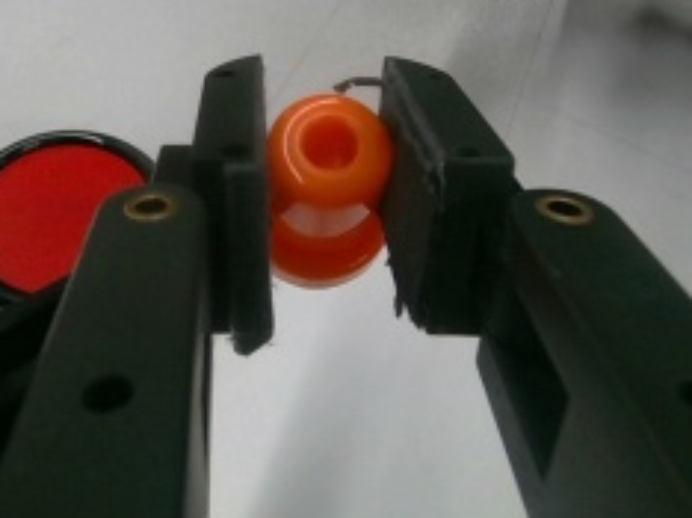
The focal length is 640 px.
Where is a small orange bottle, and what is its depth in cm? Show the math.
Location: (326, 134)
Edge pixels: (329, 96), (329, 285)
Size in pixels = 285 − 96 = 189 px
Actual size ≈ 3.0 cm
Depth = focal length × actual size ÷ size in pixels = 640 × 3.0 ÷ 189 = 10.2 cm
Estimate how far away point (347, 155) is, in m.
0.101
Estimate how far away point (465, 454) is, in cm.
18.8
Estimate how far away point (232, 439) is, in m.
0.181
